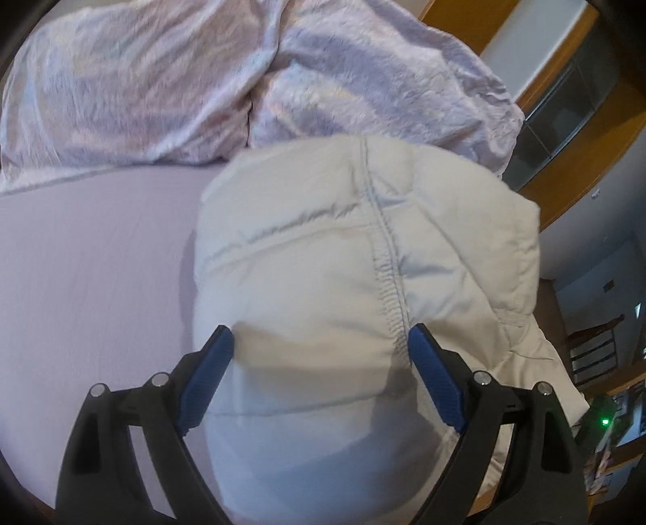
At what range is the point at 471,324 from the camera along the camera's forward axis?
4.52 inches

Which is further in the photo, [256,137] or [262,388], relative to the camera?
[256,137]

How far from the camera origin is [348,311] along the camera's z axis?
11.7cm

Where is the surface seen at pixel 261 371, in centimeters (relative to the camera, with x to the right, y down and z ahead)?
(-2.9, 5.2, 11.1)

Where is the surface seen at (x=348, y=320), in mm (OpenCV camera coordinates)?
(13, 26, 115)

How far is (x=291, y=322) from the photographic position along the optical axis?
4.61 inches

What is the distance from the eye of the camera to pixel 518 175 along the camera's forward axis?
42.82 inches

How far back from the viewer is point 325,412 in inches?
3.98

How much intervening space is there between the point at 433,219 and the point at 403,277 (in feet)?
0.135

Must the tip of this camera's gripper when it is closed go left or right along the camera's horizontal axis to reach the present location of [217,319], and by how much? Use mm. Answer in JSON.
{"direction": "left", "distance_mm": 59}

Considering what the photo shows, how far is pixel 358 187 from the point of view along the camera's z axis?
141 millimetres

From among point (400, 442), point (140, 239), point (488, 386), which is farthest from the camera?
point (140, 239)

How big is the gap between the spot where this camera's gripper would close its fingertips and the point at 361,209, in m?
0.070

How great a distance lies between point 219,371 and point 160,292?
155 mm

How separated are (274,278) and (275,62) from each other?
13.12 inches

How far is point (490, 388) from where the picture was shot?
0.061 metres

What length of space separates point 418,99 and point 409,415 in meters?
0.397

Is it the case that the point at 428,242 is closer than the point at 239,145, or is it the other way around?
the point at 428,242

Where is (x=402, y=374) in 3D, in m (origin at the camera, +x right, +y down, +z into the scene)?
(0.039, 0.053, 0.106)

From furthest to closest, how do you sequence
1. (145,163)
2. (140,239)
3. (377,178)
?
(145,163) > (140,239) > (377,178)

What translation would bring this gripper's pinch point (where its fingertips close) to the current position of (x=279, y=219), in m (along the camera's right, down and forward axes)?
(-0.024, -0.060, 0.008)

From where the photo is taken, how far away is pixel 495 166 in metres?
0.449

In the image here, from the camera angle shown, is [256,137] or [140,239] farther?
[256,137]

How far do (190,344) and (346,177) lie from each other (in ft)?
0.594

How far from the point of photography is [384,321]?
115mm

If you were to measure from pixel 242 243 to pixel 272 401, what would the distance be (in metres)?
0.090

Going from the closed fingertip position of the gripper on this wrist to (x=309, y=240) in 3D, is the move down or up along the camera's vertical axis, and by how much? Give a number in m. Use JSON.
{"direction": "up", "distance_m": 0.048}
